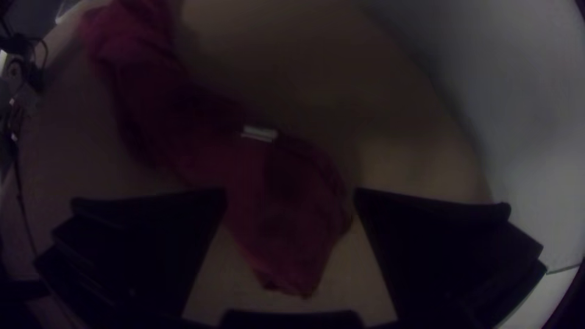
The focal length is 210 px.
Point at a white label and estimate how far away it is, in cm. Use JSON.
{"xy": [260, 133], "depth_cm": 21.8}
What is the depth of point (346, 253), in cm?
19.8
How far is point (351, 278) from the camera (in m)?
0.189
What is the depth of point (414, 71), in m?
0.328
